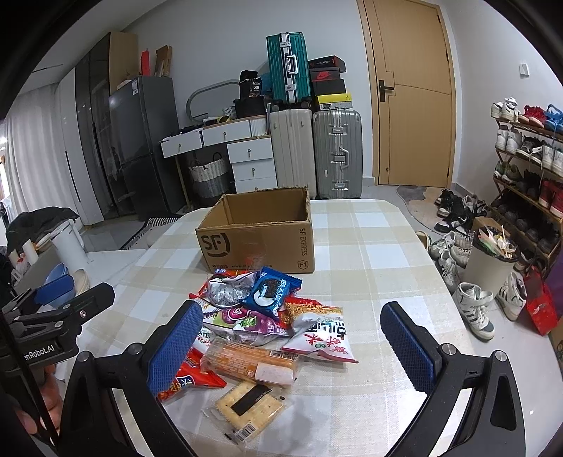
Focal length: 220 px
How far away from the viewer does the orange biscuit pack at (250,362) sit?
22 cm
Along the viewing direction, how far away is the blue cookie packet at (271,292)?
29 cm
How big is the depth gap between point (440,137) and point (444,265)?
75 cm
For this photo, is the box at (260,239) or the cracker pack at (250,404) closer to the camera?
The cracker pack
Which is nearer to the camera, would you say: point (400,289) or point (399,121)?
Point (400,289)
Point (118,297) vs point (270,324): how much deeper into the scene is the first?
9 cm
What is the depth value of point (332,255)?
42 cm
